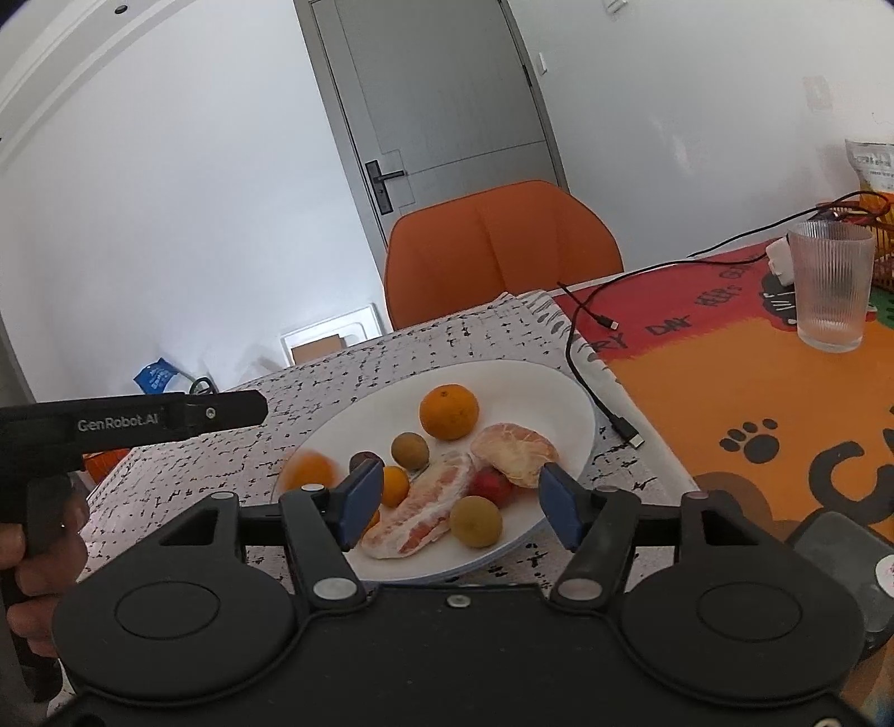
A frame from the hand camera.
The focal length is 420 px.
Prompt: 90 millimetres of clearance, enough for the small orange at (x=448, y=410)? Reply YES or NO.
Response: YES

Prompt: Looking at this photo, what's the depth of the white plate at (x=535, y=397) (millimetres)? Number only.
Response: 279

